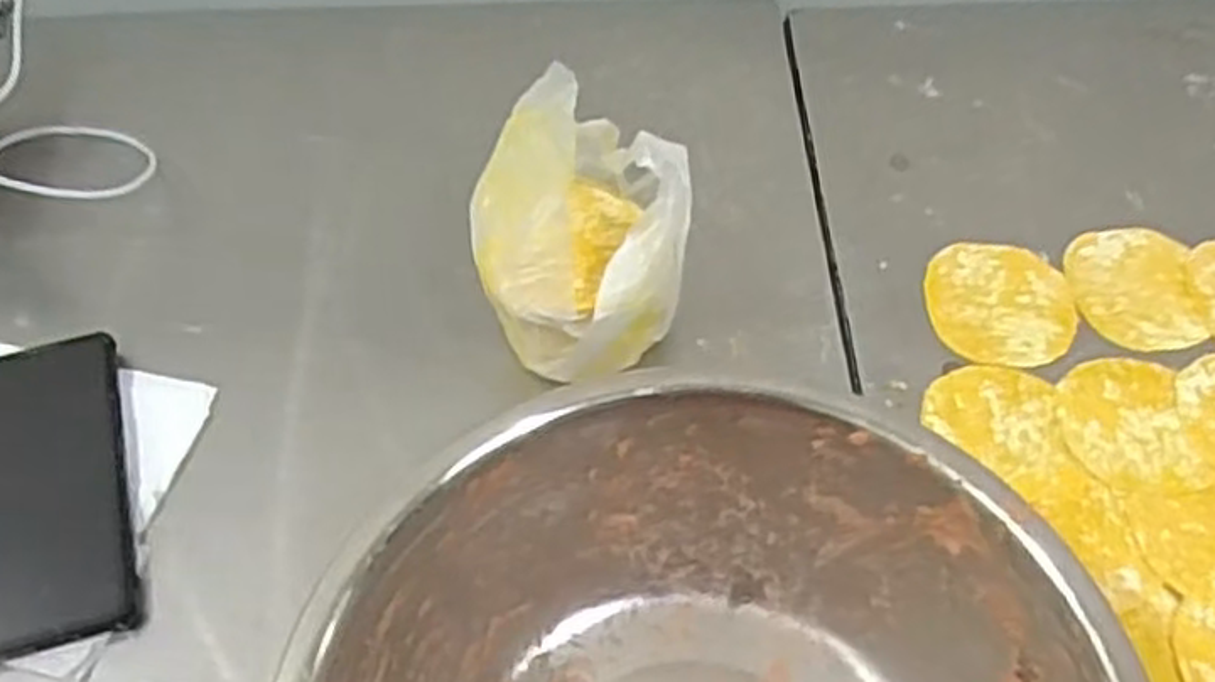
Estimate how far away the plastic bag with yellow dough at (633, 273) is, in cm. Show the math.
Endpoints: (560, 62), (560, 383)
Physical size ~ 15.8 cm
Size in the image = 383 - 62 = 321 px
Focal length ~ 1130 px
Depth = focal length * physical size / size in the image = 1130 * 15.8 / 321 = 55.6 cm
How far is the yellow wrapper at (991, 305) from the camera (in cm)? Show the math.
Endpoints: (925, 305), (1075, 305)
Physical size ~ 8.3 cm
Size in the image = 1075 - 925 = 150 px
Depth = focal length * physical size / size in the image = 1130 * 8.3 / 150 = 62.5 cm
